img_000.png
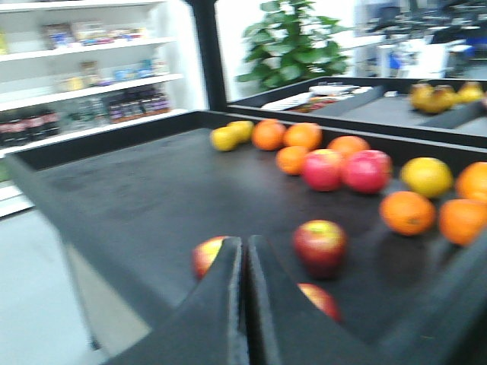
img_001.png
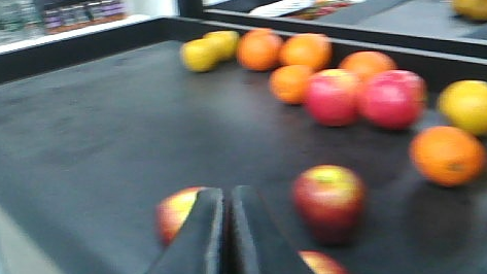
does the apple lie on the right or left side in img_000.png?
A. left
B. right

B

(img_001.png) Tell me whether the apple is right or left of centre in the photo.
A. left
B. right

B

